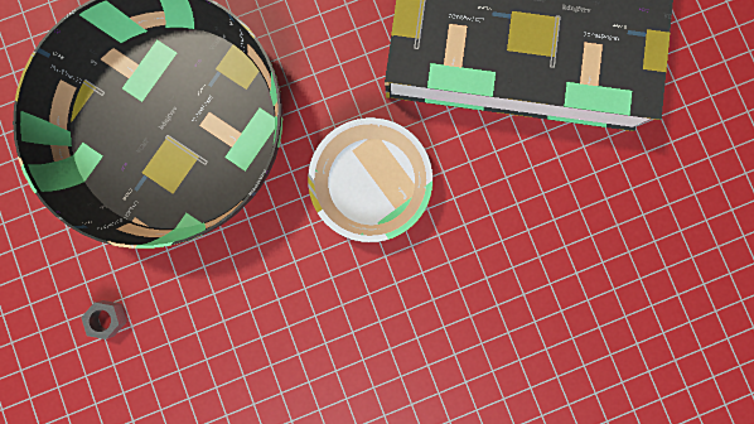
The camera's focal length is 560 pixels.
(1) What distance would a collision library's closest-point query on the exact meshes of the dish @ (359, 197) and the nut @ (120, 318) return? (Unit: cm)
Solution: about 11cm
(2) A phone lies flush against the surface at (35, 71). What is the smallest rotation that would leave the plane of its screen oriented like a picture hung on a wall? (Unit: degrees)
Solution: about 6 degrees
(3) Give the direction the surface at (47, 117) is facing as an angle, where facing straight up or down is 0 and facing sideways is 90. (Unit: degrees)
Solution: about 72 degrees
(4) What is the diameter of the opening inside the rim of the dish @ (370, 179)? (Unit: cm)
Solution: about 5cm
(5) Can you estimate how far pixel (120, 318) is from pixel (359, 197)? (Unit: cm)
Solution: about 13cm
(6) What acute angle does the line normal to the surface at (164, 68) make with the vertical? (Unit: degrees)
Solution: about 0 degrees
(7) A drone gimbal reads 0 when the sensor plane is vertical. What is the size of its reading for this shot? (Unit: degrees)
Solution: about 87 degrees
